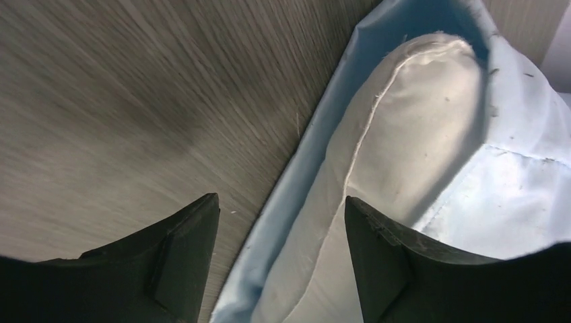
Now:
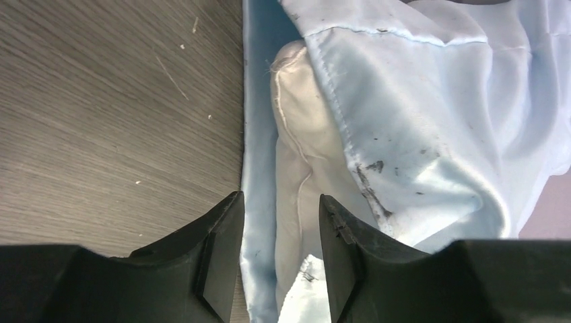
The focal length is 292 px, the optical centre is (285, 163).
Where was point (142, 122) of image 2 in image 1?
[261, 164]
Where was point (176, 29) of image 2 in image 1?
[321, 93]
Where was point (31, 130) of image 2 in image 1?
[183, 162]
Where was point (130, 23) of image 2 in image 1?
[292, 85]
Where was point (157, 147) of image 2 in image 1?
[260, 186]
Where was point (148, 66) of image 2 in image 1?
[287, 121]
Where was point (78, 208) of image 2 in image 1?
hidden
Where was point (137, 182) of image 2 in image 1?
[233, 211]
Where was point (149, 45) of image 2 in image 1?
[296, 104]
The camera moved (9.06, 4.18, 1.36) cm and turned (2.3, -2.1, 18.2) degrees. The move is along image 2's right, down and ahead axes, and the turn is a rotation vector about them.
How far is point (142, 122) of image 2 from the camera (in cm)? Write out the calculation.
Same point in image 1: (261, 164)
Lens distortion: small
With the camera's turn undone = (261, 164) rotated by (-2.3, 2.1, -18.2) degrees = (275, 181)
Disparity in x = 275 - 142 = 133 px
Pixels from centre = 275 - 285 = -10 px
Depth = (focal length * move right - pixels from centre * move ahead) / disparity = (292 * 9.06 - (-10) * 1.36) / 133 = (2645.52 - (-13.6)) / 133 = 2659.12 / 133 = 20.0 cm
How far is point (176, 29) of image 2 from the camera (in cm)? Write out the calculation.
Same point in image 1: (321, 93)
Lens distortion: small
With the camera's turn undone = (321, 93) rotated by (-2.3, 2.1, -18.2) degrees = (310, 96)
Disparity in x = 310 - 176 = 134 px
Pixels from centre = 310 - 285 = 25 px
Depth = (focal length * move right - pixels from centre * move ahead) / disparity = (292 * 9.06 - 25 * 1.36) / 134 = (2645.52 - 34) / 134 = 2611.52 / 134 = 19.5 cm
